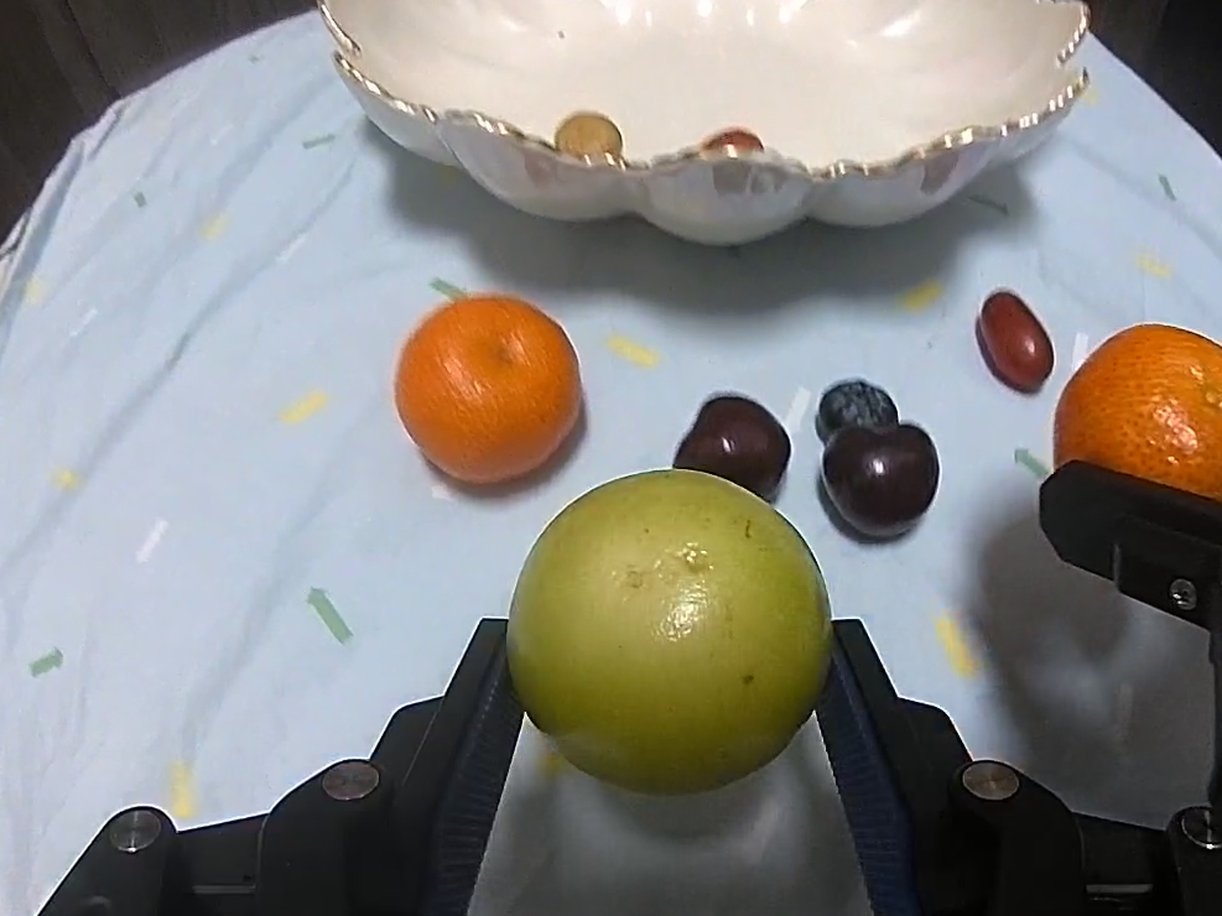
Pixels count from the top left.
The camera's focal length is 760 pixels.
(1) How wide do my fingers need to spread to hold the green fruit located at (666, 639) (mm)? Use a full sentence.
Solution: Side to side, the width of the green fruit located at (666, 639) is about 43 mm.
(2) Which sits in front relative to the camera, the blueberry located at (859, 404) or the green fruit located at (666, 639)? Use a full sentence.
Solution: Between the blueberry located at (859, 404) and the green fruit located at (666, 639), the one that comes first in depth is the green fruit.
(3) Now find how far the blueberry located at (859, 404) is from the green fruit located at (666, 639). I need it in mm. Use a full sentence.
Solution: A string stretched from the green fruit located at (666, 639) to the blueberry located at (859, 404) would measure 120 mm.
